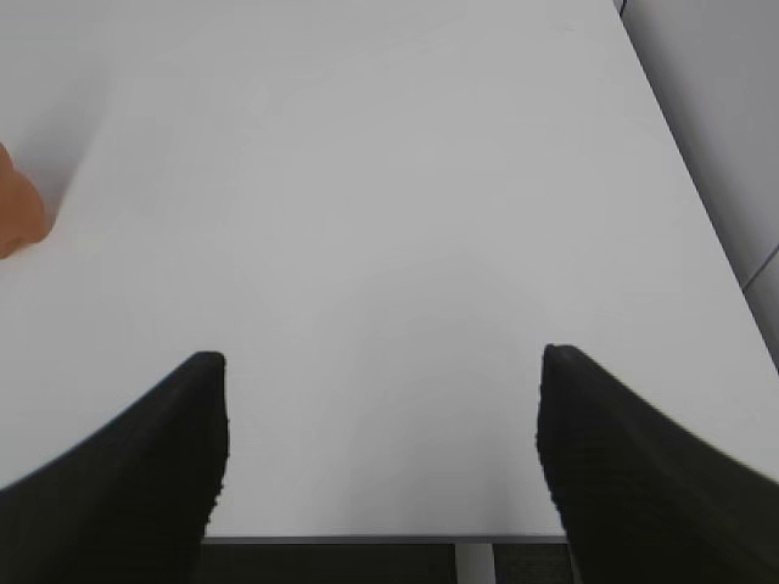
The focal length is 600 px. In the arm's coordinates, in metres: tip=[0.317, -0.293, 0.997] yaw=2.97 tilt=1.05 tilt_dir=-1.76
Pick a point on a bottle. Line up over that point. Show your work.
Bottle: pixel (16, 212)
Where the gripper would land: below the picture
Offset right in the picture: about -0.249 m
Offset up in the picture: about 0.235 m
Picture right, in the arm's axes = (cos(yaw), sin(yaw)) = (cos(2.97), sin(2.97)) = (-0.985, 0.171)
Picture up, in the arm's axes = (-sin(yaw), cos(yaw)) = (-0.171, -0.985)
Move = offset right * picture right + offset up * picture up = -0.249 * (-0.985, 0.171) + 0.235 * (-0.171, -0.985) = (0.205, -0.274) m
New position = tip + move = (0.317, -0.293) + (0.205, -0.274) = (0.522, -0.567) m
Length of the move = sqrt(0.205^2 + (-0.274)^2) = 0.342 m
Lined up before the move (within 0.02 m)? 0.342 >= 0.02, so no
